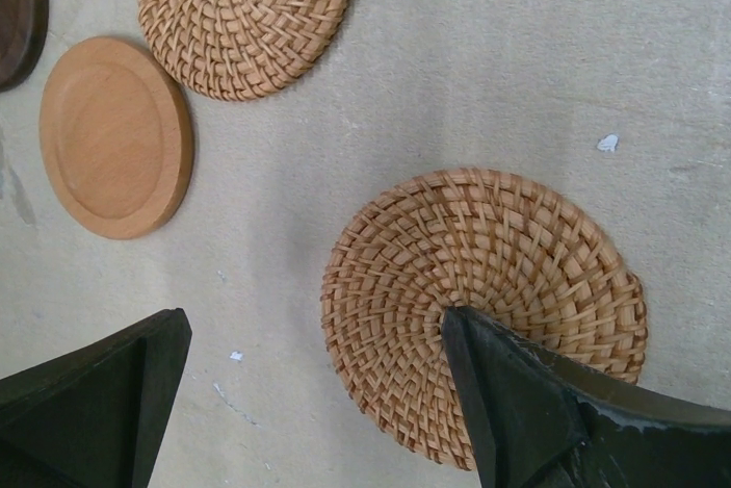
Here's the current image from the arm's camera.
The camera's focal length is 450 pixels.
the woven coaster at 468,238 along-axis distance ahead of gripper: 2.0 cm
the smooth tan coaster at 115,123 lateral side vs the fingertips: left
the woven coaster at 468,238 side relative to gripper (left/right): right
fingertips to the smooth tan coaster at 115,123 along approach axis: 9.2 cm
